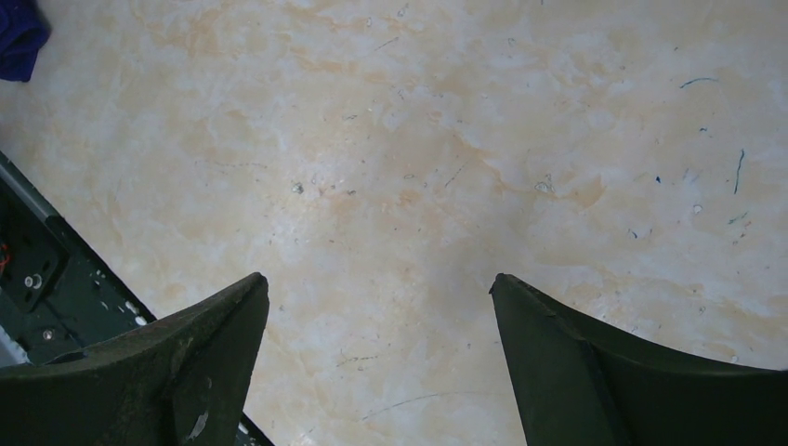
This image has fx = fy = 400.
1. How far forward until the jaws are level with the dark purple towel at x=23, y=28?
About 29.4 cm.
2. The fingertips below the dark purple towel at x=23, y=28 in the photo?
Yes.
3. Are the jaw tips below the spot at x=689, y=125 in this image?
Yes.
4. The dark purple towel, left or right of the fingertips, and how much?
33.5 cm left.
